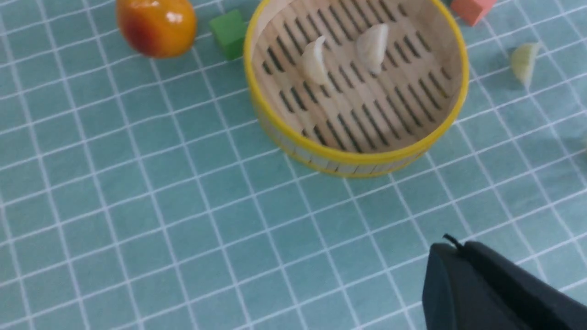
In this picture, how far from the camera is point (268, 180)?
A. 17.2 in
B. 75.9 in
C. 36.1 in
A. 17.2 in
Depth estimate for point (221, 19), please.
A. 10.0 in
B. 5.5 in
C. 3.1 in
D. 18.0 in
D. 18.0 in
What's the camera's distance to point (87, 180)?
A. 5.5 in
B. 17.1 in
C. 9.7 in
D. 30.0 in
B. 17.1 in
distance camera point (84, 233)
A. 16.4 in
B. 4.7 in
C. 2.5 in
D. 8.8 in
A. 16.4 in
